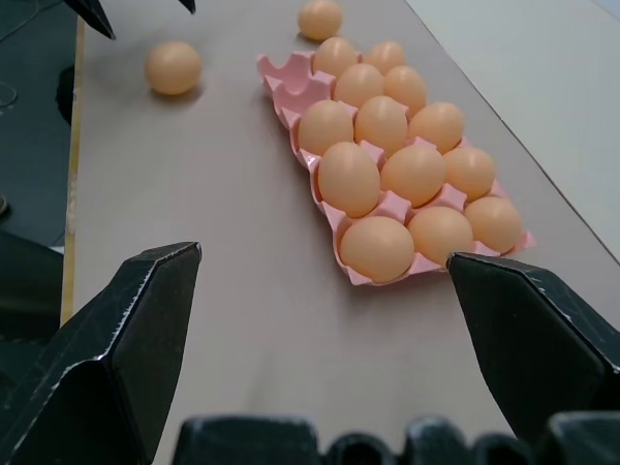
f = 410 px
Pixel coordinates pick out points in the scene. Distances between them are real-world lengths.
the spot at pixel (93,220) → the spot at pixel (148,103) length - 12 cm
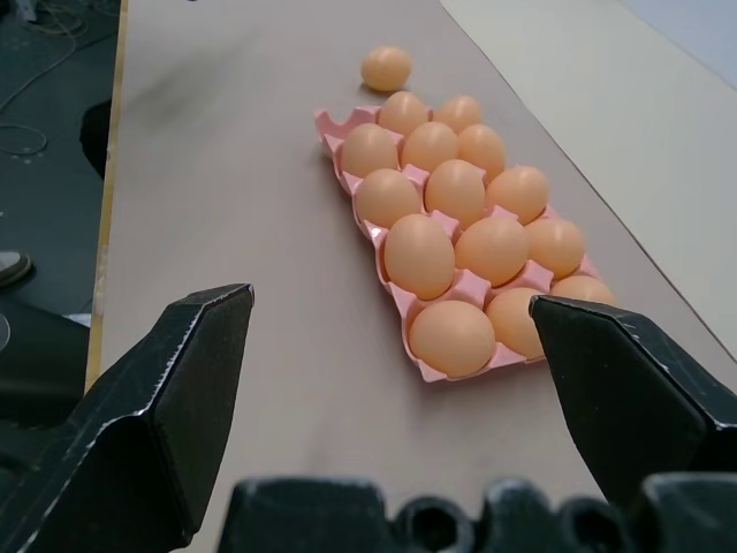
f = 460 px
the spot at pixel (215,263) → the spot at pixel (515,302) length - 17 cm
